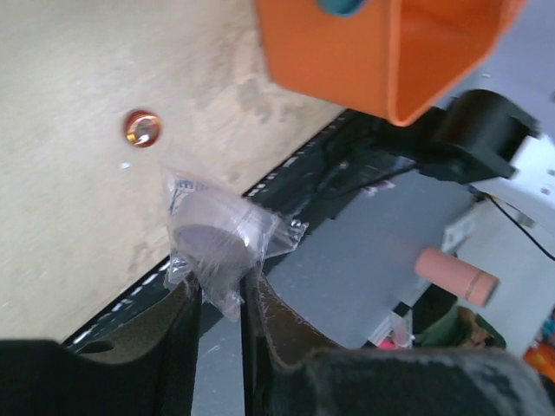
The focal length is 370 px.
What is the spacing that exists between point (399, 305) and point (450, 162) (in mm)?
508

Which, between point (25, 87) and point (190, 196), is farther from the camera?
point (25, 87)

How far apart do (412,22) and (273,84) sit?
0.471 ft

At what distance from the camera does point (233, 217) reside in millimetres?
122

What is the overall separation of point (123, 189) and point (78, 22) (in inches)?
4.47

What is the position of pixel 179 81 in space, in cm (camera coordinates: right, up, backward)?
(-7.3, 9.3, -26.9)

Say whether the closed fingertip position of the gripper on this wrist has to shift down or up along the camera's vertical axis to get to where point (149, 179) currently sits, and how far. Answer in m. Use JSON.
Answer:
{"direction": "up", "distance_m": 0.048}

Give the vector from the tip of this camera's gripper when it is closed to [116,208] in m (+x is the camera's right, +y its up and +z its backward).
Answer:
(-0.102, 0.026, -0.127)

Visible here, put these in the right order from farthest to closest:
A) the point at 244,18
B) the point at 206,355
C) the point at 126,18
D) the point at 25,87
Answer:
the point at 206,355 → the point at 244,18 → the point at 126,18 → the point at 25,87

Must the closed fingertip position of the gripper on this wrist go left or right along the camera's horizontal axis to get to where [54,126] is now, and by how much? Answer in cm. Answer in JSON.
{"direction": "left", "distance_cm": 12.0}

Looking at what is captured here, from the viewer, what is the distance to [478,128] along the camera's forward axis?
36.0cm

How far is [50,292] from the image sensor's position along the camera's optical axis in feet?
0.859

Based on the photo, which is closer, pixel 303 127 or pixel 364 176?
pixel 303 127

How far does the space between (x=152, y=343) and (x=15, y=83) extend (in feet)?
0.661

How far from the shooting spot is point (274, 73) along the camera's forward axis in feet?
1.038

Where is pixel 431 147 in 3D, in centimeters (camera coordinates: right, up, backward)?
(15.2, 6.0, -38.5)

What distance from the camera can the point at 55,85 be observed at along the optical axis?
213mm

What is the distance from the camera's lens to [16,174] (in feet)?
0.710

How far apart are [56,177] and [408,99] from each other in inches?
10.08

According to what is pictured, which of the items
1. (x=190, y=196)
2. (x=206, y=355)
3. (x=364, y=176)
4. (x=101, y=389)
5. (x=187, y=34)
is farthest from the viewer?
(x=364, y=176)

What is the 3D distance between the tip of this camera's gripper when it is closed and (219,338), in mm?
300

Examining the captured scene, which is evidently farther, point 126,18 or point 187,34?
point 187,34

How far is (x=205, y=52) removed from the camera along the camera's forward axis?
0.275 meters

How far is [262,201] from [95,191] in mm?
170

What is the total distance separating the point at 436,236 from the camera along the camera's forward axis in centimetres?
79.1

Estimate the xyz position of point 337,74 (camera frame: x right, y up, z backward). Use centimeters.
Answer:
(4.1, 9.3, -26.3)

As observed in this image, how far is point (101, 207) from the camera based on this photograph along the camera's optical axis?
0.265 metres
